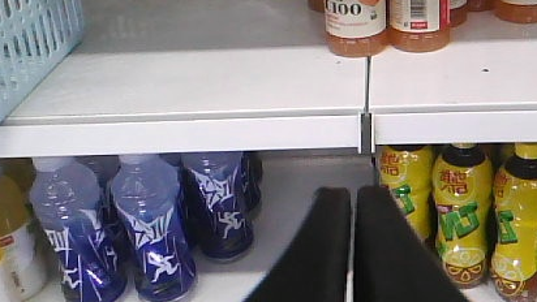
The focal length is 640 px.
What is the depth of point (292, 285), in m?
0.083
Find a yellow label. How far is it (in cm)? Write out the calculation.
Location: (460, 188)
Endpoints: (438, 221), (485, 221)
Size in pixels = 485 - 438 = 47 px
Actual size ≈ 5.2 cm
Distance = focal length × actual size / size in pixels = 640 × 5.2 / 47 = 70.8 cm
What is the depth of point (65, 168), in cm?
69.1
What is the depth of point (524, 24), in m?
0.702
